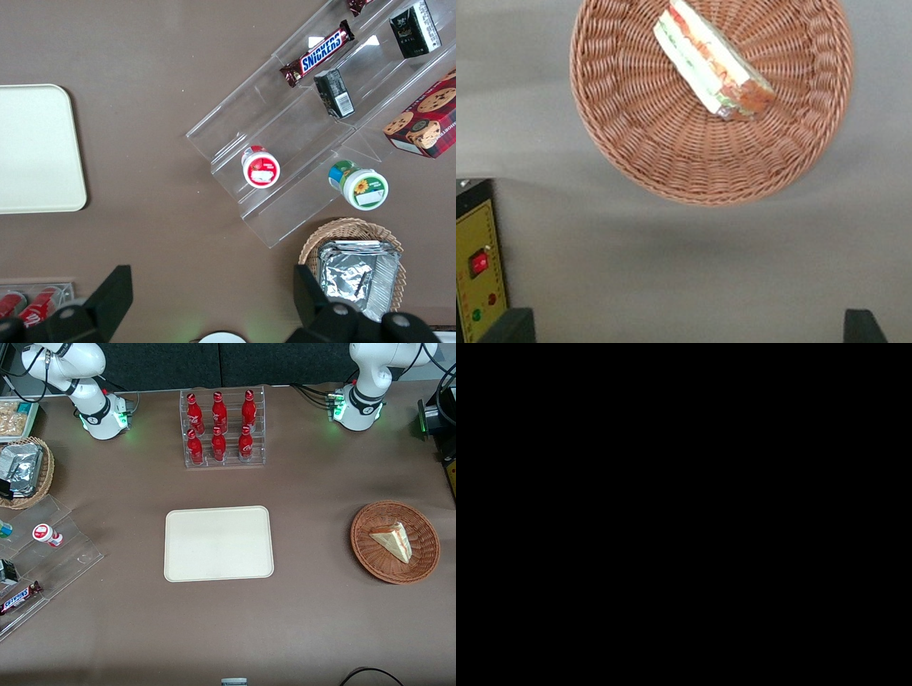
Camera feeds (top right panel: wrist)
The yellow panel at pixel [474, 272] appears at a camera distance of 62.5 cm.
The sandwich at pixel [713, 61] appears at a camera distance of 48.1 cm.
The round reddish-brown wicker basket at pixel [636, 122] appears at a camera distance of 60.5 cm.
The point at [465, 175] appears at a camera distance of 66.6 cm.
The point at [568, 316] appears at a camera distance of 69.9 cm.
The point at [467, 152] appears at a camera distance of 65.8 cm.
